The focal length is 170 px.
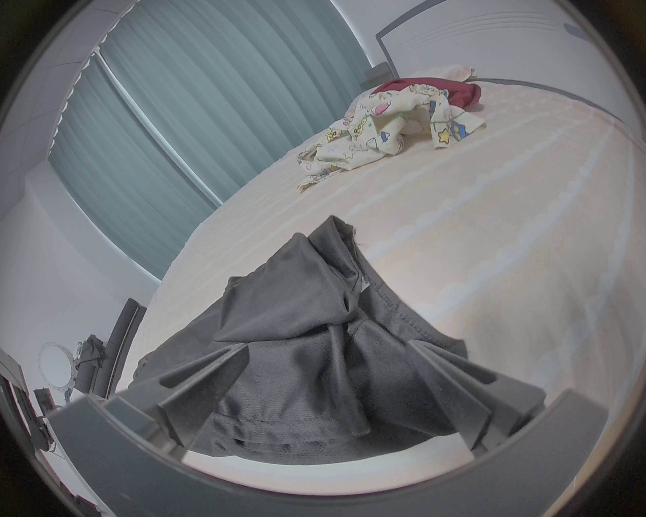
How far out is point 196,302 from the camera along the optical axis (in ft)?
1.067

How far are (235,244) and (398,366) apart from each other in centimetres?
41.7

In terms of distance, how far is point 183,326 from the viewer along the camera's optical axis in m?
0.293

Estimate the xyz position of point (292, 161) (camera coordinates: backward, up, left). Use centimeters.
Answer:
(-73.2, 44.7, 13.8)

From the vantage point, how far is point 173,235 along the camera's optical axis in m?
1.564

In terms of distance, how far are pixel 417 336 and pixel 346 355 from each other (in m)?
0.049

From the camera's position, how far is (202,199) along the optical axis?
1.420 metres

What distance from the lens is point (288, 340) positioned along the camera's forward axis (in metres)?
0.128

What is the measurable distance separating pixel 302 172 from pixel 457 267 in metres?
0.492

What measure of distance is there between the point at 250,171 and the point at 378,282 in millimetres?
1608

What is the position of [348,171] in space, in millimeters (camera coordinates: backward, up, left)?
(-315, 169, -51)

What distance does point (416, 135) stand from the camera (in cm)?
27.1

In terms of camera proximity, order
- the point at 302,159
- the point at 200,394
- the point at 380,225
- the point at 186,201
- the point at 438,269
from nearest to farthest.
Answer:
the point at 200,394
the point at 438,269
the point at 380,225
the point at 302,159
the point at 186,201

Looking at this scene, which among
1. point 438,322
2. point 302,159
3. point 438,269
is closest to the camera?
point 438,322

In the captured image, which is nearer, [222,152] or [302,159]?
[302,159]

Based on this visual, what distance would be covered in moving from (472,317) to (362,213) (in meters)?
0.163

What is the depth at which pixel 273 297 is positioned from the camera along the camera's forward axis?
165 millimetres

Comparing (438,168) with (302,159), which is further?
(302,159)

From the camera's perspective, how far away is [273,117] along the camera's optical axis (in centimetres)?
112.6

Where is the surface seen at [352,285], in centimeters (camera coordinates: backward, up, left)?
(-13.1, -2.0, -2.3)

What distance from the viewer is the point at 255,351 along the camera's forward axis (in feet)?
0.454

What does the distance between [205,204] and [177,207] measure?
0.327 m
